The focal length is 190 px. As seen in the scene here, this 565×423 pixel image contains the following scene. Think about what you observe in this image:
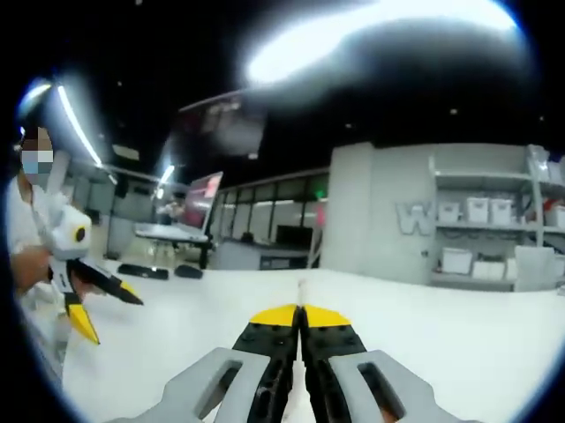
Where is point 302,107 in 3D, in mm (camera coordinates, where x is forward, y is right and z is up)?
(2432, 113, 1656)

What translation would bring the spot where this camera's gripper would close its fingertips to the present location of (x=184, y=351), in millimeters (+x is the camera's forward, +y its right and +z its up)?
(46, -160, -124)

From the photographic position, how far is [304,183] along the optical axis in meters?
4.19

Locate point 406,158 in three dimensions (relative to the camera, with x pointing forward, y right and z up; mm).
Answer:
(2447, 1745, 957)

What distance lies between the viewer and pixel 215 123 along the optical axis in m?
0.66

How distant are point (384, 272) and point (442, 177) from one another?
59.11 inches

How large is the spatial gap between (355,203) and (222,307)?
102.17 inches

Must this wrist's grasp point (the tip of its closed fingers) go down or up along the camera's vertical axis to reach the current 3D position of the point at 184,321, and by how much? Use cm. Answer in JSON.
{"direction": "down", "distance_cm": 12.5}

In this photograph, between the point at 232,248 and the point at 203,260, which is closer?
the point at 203,260

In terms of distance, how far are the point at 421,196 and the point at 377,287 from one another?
2.17 metres

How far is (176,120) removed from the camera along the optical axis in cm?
74.9

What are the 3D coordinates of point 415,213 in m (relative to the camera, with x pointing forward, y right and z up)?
(2.252, 1.696, 0.079)

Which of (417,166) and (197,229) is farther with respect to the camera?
(417,166)

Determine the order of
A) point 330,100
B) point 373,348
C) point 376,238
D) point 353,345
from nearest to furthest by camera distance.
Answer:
point 353,345, point 373,348, point 330,100, point 376,238

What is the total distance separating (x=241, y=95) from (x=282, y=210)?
12.435ft

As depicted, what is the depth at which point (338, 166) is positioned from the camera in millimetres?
2968

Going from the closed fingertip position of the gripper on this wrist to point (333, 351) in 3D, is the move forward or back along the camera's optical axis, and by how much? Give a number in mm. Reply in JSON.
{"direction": "back", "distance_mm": 67}

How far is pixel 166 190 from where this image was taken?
4.25 metres

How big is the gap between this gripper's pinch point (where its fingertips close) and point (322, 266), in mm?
2773

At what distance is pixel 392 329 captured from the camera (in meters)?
0.32

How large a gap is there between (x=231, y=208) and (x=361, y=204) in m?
3.96

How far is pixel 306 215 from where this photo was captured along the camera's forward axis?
13.064 feet

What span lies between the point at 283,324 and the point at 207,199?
2.154 feet

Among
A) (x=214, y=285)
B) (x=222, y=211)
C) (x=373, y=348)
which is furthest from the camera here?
(x=222, y=211)

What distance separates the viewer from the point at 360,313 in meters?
0.43

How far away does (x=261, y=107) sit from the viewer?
0.61m

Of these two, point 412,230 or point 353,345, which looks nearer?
point 353,345
